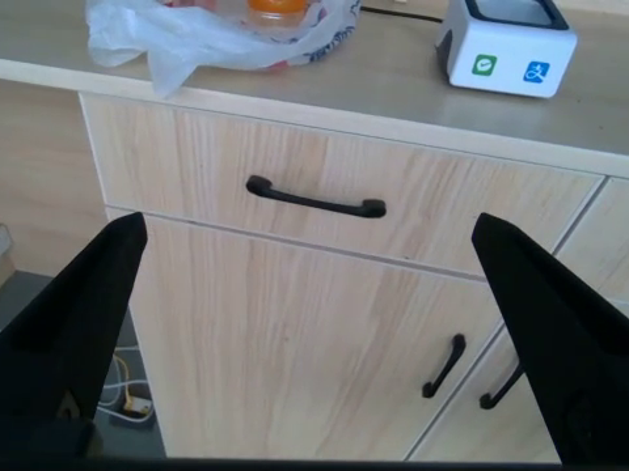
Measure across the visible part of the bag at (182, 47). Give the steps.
Physical span ≈ 23.1 cm
Opposite edges: (89, 47), (334, 47)
Apparent span = 334 − 89 = 245 px
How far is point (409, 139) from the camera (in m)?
0.359
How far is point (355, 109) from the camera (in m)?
0.363
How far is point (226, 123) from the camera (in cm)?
38.5
